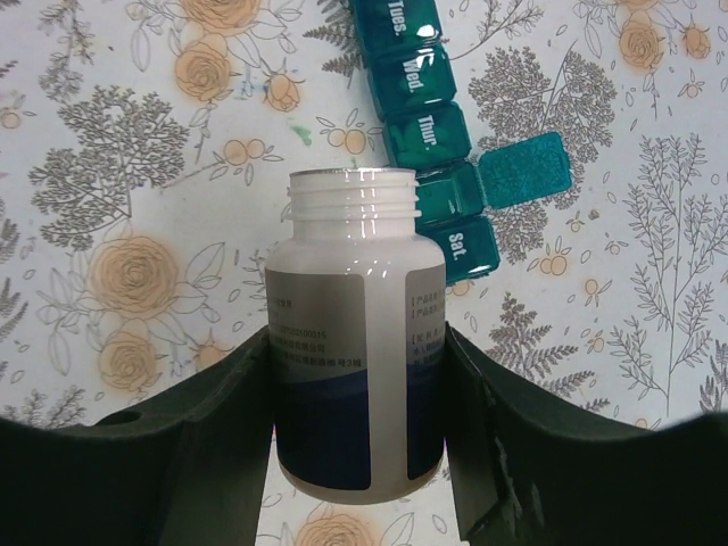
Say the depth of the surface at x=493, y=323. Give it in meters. 0.24 m
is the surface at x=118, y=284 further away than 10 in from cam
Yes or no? No
